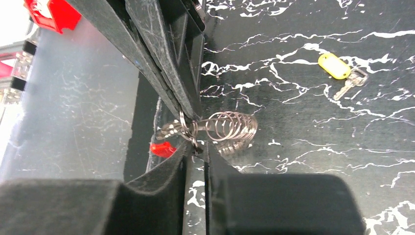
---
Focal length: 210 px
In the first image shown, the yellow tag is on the right.
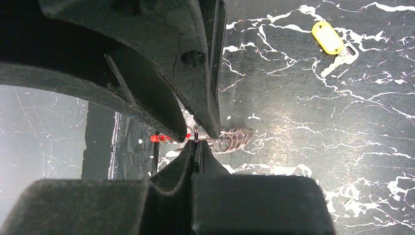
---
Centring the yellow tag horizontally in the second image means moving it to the left.
